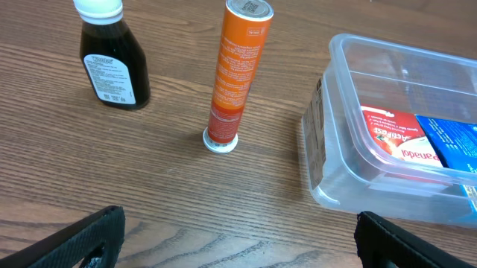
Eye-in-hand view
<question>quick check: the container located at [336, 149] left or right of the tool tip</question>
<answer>right</answer>
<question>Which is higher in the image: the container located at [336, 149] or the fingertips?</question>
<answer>the container located at [336, 149]</answer>
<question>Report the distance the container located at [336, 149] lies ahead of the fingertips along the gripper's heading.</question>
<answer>roughly 3.1 inches</answer>
